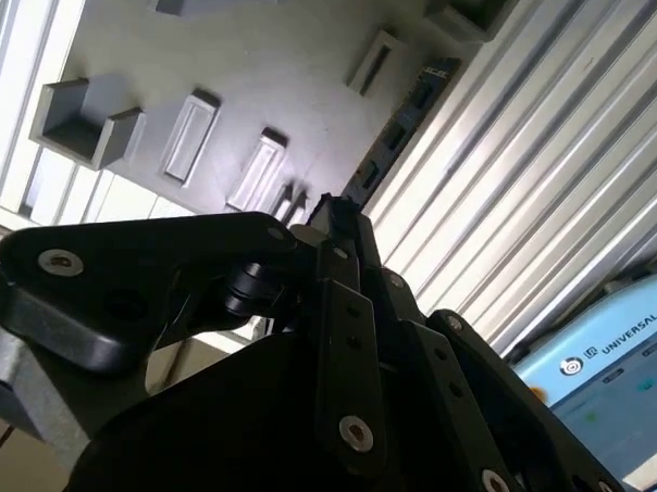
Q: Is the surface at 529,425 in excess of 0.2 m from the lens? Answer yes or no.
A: no
